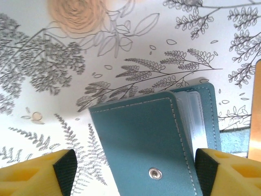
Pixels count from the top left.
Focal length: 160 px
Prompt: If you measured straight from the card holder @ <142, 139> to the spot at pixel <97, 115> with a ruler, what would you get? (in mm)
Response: 37 millimeters

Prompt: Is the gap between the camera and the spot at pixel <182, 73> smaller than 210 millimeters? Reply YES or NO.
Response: YES

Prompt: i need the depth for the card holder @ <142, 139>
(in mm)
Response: 98 millimeters

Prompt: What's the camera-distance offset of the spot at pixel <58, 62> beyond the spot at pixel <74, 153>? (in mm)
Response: 25 millimeters

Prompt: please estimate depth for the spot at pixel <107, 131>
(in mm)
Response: 110 millimeters

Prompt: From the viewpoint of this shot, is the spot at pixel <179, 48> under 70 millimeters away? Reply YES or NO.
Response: NO

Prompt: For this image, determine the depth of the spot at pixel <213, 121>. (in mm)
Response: 120 millimeters

